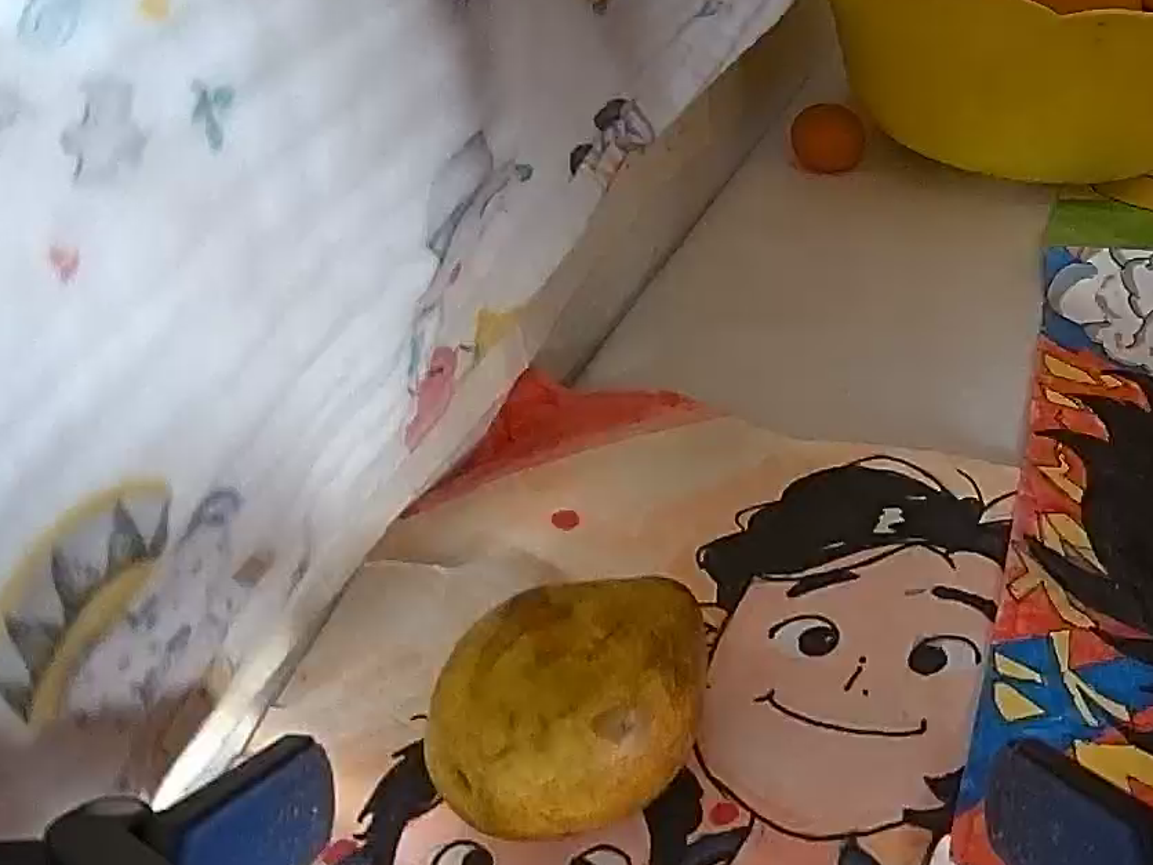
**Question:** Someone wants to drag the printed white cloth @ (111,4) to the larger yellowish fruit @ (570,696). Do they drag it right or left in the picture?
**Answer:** Right

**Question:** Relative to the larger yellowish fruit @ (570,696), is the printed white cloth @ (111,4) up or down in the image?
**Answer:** Up

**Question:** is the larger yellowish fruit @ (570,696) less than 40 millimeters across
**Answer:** No

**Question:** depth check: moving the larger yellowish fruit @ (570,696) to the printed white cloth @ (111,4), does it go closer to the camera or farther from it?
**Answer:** Closer

